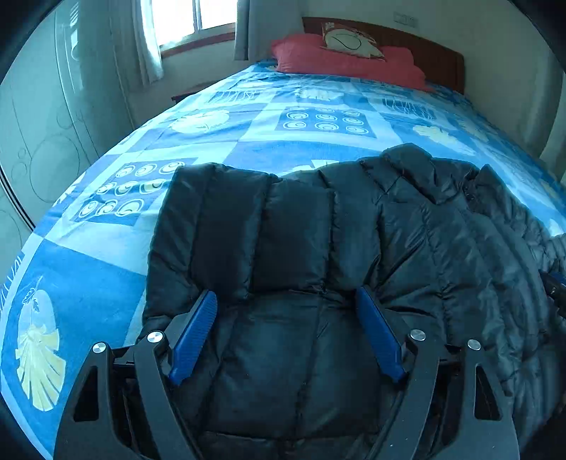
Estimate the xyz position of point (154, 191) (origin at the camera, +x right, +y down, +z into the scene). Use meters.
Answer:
(-0.152, -0.051, 0.209)

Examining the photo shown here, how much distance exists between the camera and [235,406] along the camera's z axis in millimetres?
76

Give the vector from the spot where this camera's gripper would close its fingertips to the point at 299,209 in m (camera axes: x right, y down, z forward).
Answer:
(0.008, -0.051, 0.003)

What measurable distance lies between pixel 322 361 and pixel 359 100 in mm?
575

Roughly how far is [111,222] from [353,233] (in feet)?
0.786

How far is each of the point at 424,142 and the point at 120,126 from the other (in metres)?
2.295

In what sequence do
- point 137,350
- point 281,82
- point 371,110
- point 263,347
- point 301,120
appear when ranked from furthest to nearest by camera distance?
point 281,82, point 371,110, point 301,120, point 263,347, point 137,350

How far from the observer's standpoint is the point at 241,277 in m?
0.117

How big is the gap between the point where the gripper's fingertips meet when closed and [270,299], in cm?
1.6

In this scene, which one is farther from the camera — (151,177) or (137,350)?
(151,177)

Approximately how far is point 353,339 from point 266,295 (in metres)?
0.055

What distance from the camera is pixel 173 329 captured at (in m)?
0.074

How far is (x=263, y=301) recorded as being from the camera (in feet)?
0.388

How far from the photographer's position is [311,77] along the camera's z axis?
701 millimetres

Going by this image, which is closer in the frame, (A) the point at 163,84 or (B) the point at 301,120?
(B) the point at 301,120

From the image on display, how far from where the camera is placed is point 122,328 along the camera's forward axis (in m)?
0.107

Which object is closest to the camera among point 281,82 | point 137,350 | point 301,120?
point 137,350

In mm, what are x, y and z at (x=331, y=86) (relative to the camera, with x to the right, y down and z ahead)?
(143, -492, 574)

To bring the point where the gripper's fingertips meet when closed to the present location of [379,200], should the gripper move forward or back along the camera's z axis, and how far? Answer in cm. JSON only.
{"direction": "forward", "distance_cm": 2.7}

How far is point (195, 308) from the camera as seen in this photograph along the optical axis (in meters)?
0.090

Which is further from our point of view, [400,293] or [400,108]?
[400,108]

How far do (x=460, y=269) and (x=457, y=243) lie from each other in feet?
0.078

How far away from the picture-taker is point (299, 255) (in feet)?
0.408

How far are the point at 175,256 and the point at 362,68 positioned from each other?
3.655ft

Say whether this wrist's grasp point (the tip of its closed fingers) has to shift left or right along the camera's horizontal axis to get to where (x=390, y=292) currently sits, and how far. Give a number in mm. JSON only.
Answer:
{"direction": "right", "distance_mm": 63}

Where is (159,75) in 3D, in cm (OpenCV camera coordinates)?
(-103.6, -128.8, 113.3)

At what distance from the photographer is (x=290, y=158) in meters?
0.245
